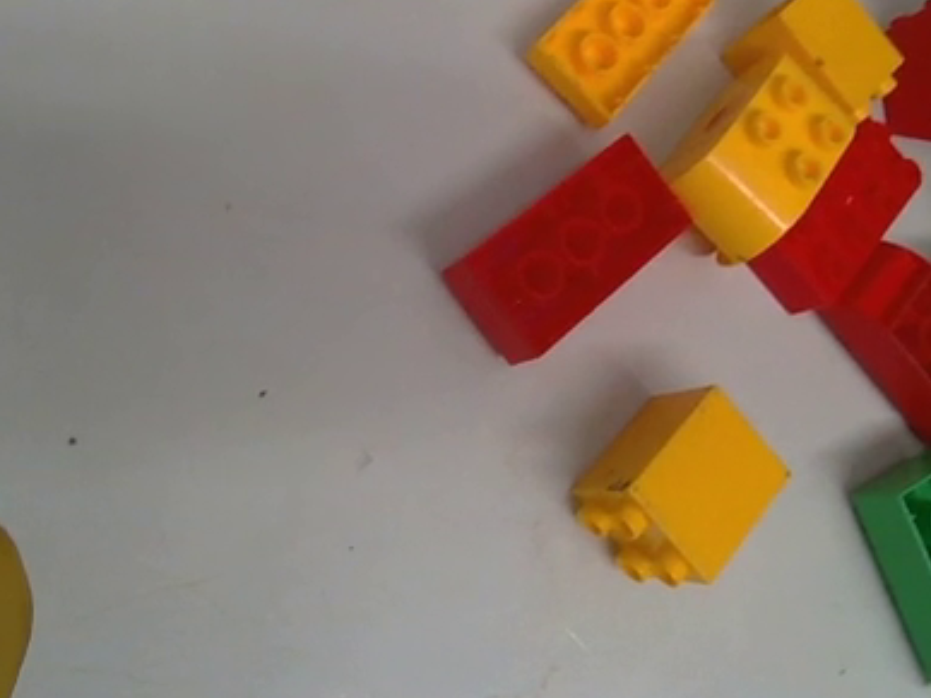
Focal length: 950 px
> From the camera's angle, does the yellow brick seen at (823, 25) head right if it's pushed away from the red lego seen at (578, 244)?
yes
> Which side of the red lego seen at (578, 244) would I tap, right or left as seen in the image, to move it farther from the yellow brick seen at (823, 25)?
right
